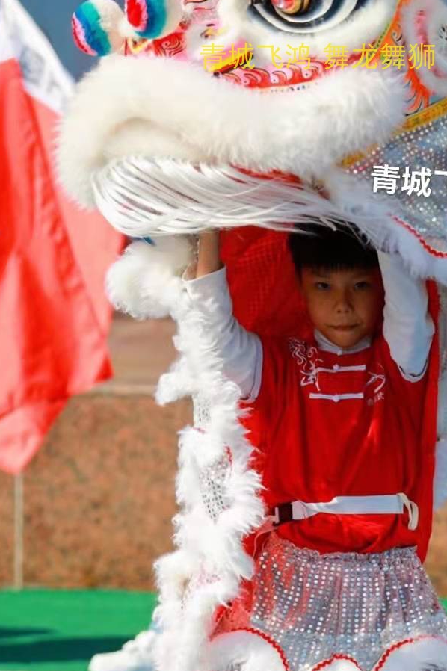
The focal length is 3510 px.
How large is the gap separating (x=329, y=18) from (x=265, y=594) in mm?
1330

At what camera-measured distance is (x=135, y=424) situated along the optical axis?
14714mm

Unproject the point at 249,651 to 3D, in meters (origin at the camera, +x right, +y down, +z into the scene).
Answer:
(0.06, 0.68, 7.57)

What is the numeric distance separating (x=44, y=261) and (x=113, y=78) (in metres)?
5.79

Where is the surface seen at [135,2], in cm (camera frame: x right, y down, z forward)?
(-18, -70, 738)

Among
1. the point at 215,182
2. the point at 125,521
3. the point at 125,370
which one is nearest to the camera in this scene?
the point at 215,182

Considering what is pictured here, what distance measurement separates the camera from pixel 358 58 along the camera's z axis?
7.22 meters

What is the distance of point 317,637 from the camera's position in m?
7.61

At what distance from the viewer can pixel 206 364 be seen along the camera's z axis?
7.56 meters

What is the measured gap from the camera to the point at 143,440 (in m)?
14.7

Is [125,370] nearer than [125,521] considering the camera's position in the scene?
No

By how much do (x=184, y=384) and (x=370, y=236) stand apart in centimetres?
70

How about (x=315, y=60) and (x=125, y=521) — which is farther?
(x=125, y=521)

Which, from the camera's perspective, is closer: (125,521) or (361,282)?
(361,282)

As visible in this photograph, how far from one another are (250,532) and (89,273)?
5480mm

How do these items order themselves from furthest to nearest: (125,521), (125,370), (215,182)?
(125,370), (125,521), (215,182)

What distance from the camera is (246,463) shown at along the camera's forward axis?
7.64m

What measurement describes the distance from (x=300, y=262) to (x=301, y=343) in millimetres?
193

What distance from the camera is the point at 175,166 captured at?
23.6 ft

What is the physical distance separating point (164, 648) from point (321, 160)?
1297 mm

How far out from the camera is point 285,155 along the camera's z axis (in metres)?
7.02

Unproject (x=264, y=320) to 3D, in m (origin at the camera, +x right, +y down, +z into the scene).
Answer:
(0.10, -0.04, 8.20)

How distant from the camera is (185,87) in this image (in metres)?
7.13
